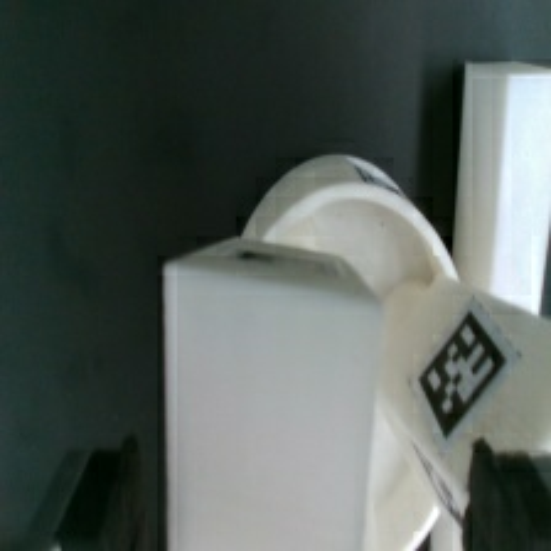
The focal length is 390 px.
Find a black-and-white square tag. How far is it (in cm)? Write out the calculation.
Position in the image: (468, 362)
Edge pixels: (438, 350), (485, 390)
Apparent size = sqrt((485 - 438)^2 + (390 - 350)^2) = 62 px
Actual size: about 1.7 cm
Distance = focal length * actual size / apparent size = 390 * 1.7 / 62 = 10.7 cm
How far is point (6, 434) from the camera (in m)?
0.18
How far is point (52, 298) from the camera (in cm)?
16.8
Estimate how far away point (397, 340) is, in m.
0.14
